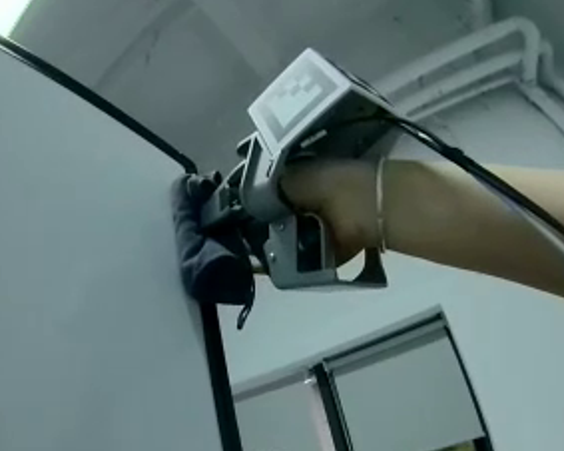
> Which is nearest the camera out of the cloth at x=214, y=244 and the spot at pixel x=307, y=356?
cloth at x=214, y=244
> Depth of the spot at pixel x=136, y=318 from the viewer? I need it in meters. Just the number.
0.193
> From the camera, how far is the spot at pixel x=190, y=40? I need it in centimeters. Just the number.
193.3
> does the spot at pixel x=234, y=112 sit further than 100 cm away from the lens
yes
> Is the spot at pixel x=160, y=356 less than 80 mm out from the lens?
no
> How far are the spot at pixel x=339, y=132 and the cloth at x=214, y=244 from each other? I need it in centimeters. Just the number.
13.6
